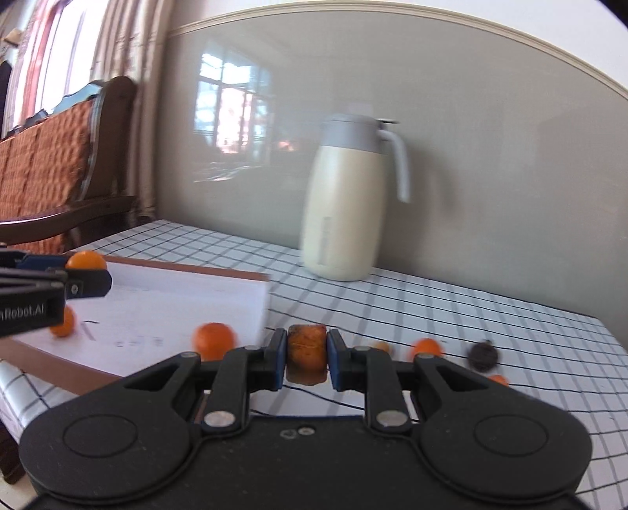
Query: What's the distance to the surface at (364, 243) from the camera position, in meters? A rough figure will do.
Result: 0.47 meters
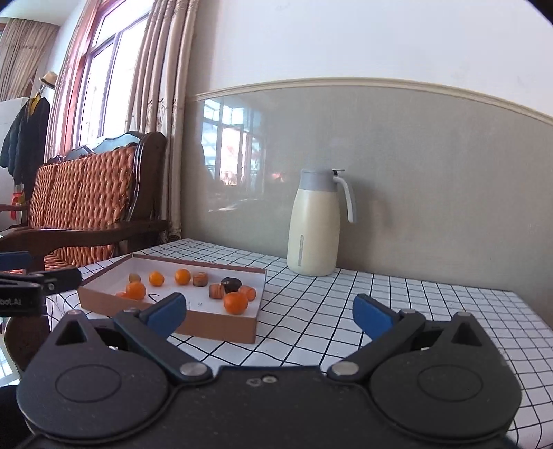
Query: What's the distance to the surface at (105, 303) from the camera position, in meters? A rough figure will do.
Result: 0.37 meters
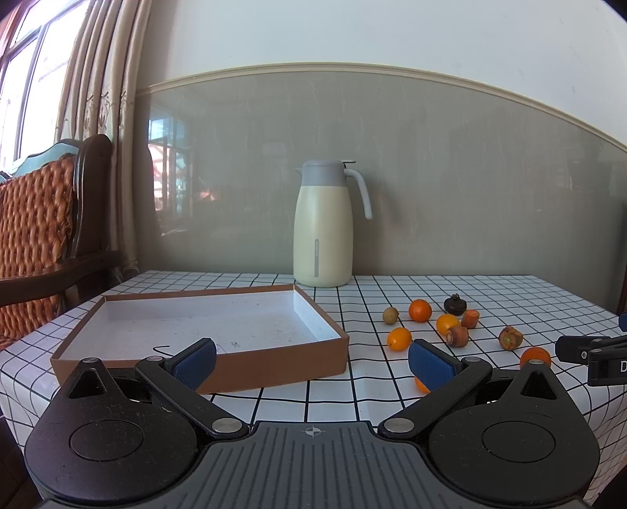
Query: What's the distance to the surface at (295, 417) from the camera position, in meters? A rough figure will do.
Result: 0.25 meters
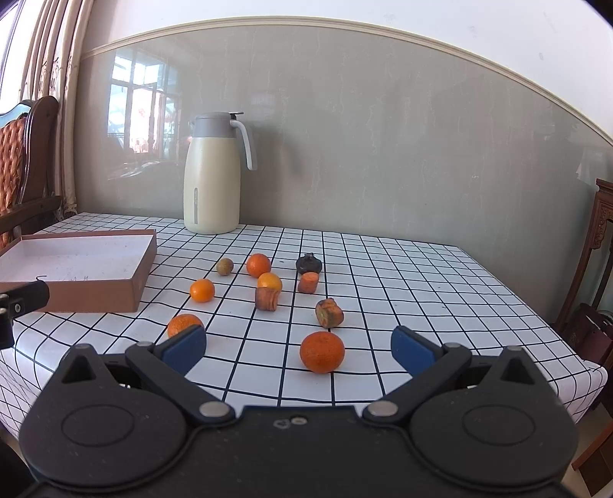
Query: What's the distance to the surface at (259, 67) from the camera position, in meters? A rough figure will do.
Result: 0.61 meters
